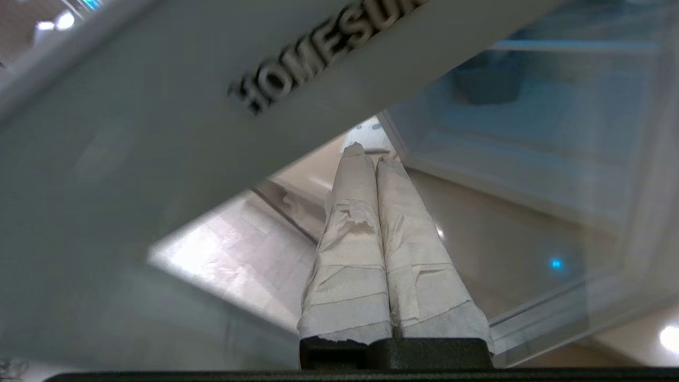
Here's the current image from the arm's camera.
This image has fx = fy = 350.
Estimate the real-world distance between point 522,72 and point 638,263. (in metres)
About 0.303 m.
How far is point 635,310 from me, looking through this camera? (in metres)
About 0.361 m.
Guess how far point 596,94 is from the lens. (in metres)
About 0.460 m.
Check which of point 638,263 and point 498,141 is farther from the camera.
Point 498,141.
